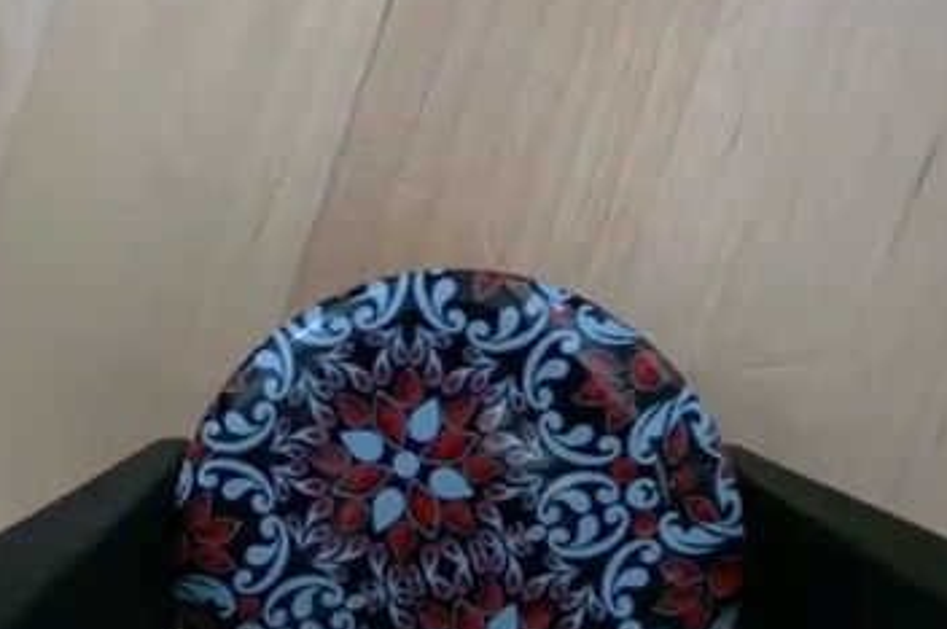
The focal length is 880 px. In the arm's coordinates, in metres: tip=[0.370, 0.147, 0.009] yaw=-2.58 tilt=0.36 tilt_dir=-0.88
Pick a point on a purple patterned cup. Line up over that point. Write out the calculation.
Purple patterned cup: at (458, 538)
Going straight down, the gripper lands at: (458, 484)
Gap right in the picture ≈ -0.001 m
Gap up in the picture ≈ -0.002 m
Picture right, in the arm's axes = (cos(yaw), sin(yaw)) = (cos(-2.58), sin(-2.58)) = (-0.846, -0.533)
Picture up, in the arm's axes = (-sin(yaw), cos(yaw)) = (0.533, -0.846)
Move = gap right · picture right + gap up · picture up = -0.001 · (-0.846, -0.533) + (-0.002) · (0.533, -0.846) = (0.000, 0.002) m
New position = tip + move = (0.370, 0.147) + (0.000, 0.002) = (0.370, 0.149) m
Length of the move = √(0.000² + 0.002²) = 0.002 m
Lined up to begin with (within 0.02 m)? 0.002 < 0.02, so yes
